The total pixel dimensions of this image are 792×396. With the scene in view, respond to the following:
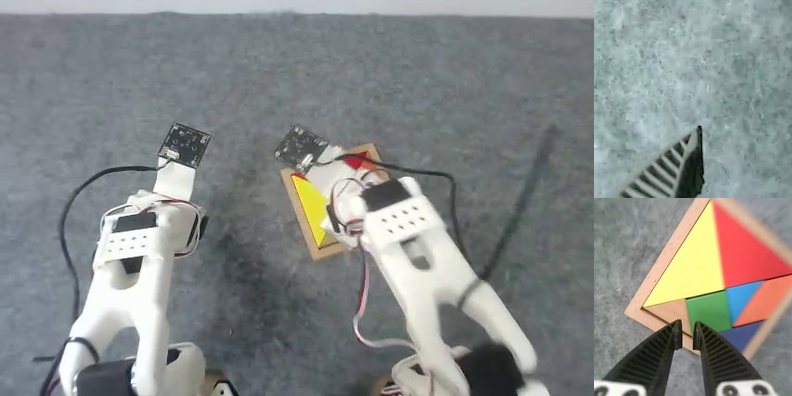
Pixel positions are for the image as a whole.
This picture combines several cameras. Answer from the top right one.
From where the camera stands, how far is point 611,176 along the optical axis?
0.155 metres

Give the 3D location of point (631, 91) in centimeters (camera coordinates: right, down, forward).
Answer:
(-2.4, -0.3, 15.0)

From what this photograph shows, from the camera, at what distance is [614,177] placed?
6.08 inches

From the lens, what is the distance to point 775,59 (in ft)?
0.446

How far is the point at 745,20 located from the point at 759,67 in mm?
18

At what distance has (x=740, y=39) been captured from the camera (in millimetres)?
139

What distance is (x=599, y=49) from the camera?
0.498 ft

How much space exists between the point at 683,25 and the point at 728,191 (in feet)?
0.217

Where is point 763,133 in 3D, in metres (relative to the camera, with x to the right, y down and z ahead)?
(0.027, 0.013, 0.140)

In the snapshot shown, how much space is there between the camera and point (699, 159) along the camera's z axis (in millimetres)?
120

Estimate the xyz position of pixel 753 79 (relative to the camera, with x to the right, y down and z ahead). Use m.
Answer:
(0.023, -0.007, 0.138)

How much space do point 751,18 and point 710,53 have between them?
0.020 m

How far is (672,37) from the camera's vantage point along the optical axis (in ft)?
0.478

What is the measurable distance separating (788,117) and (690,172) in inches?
1.83

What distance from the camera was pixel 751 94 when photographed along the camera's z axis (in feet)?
0.457

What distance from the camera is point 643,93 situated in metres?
0.149
